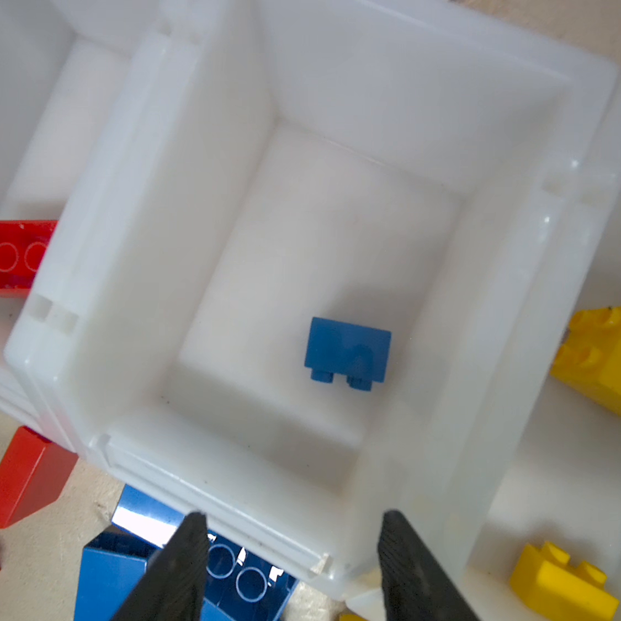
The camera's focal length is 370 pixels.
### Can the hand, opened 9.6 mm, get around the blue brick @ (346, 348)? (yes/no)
No

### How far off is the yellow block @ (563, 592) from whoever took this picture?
150 mm

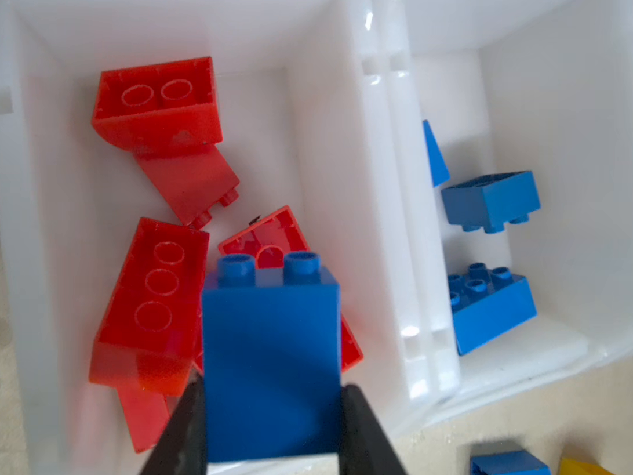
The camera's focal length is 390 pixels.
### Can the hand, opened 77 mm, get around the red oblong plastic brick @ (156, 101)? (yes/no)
Yes

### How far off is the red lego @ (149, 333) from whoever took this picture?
129 mm

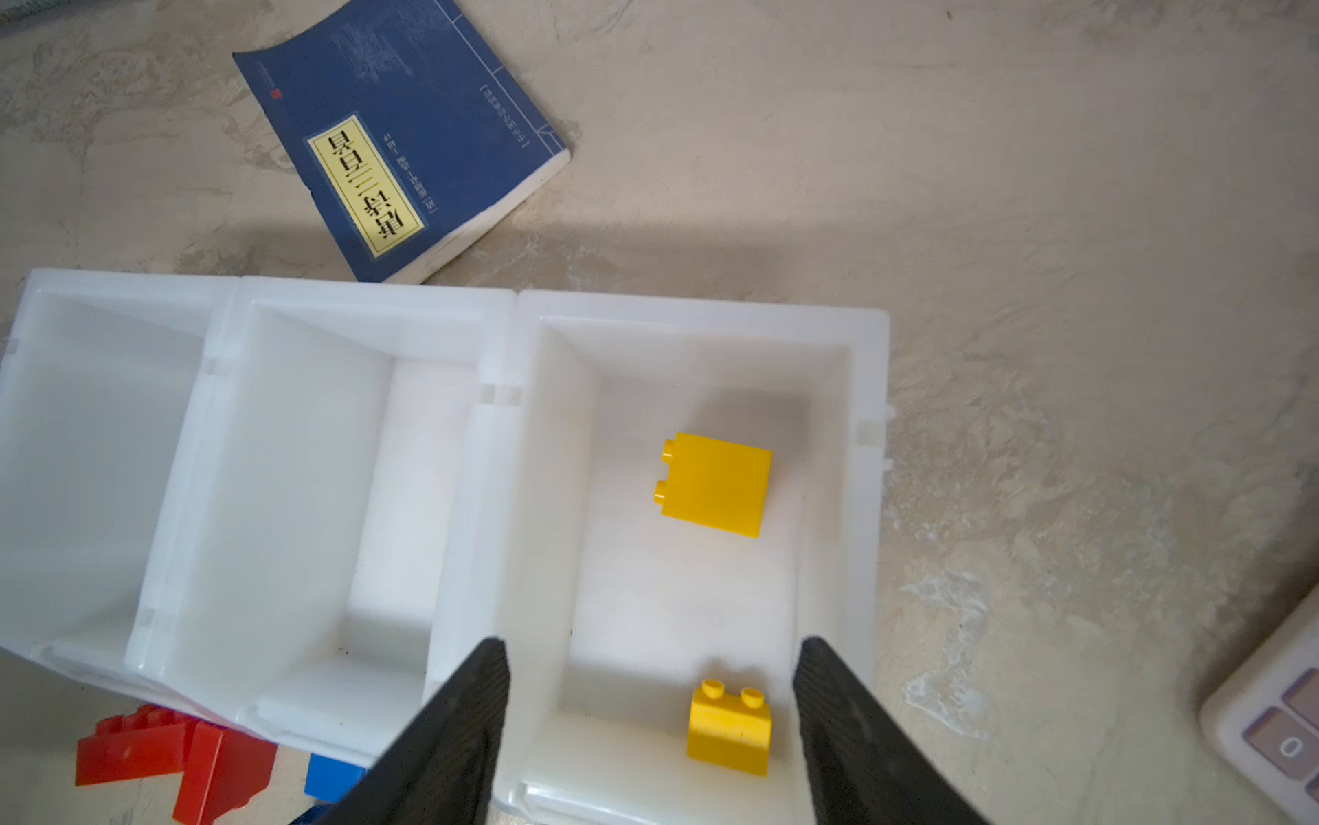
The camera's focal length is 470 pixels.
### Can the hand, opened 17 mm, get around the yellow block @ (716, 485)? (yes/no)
No

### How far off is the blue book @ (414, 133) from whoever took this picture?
265 mm

